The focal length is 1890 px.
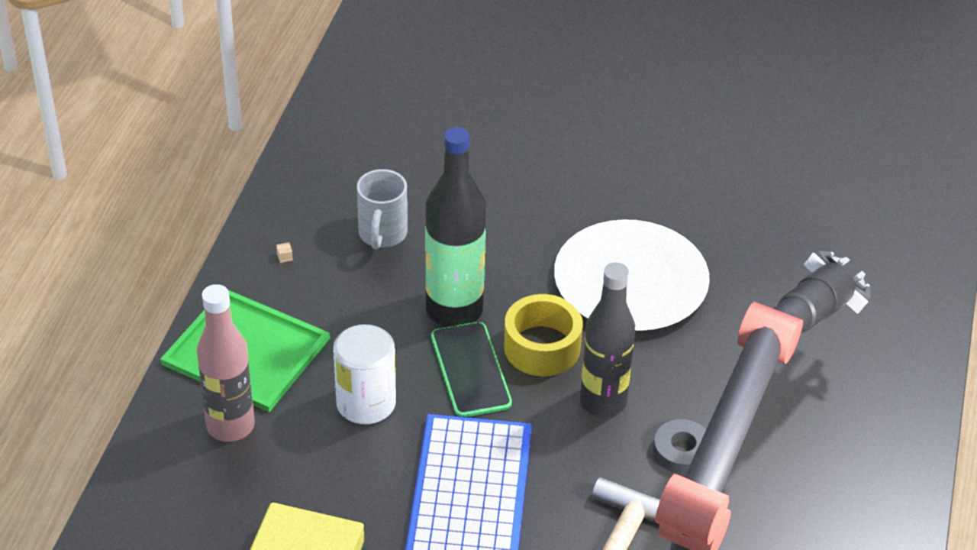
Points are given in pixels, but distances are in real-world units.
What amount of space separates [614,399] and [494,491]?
0.663 ft

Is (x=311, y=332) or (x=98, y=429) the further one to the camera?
(x=98, y=429)

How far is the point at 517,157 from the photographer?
271.8cm

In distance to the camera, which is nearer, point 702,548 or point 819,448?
point 702,548

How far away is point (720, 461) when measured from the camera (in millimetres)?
2011

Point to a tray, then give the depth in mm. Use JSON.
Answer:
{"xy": [267, 344], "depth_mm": 2448}

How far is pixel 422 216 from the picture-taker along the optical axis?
2628mm

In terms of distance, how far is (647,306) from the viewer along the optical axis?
2.510 m

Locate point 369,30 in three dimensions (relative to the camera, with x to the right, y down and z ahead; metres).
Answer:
(-0.183, -0.377, 2.918)

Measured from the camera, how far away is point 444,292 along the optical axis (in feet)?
7.994

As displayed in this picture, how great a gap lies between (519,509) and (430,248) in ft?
1.186

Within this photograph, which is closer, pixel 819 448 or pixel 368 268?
pixel 819 448

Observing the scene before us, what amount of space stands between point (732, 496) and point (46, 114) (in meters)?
1.957

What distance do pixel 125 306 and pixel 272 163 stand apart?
1.029 m

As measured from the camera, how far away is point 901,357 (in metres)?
2.461

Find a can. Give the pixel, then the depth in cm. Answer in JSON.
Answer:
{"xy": [365, 373], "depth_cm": 229.0}

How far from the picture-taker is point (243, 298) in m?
2.495

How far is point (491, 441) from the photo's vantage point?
232.9 cm

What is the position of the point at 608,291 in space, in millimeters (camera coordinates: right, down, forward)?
(142, 19, 2243)
